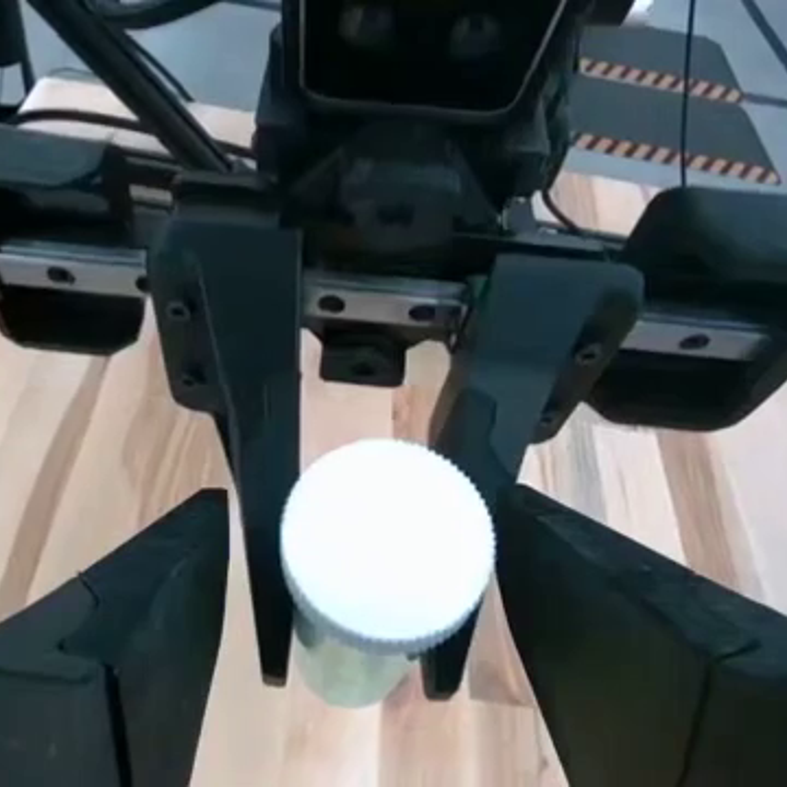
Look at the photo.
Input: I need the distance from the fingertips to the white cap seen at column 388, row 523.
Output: 0.8 inches
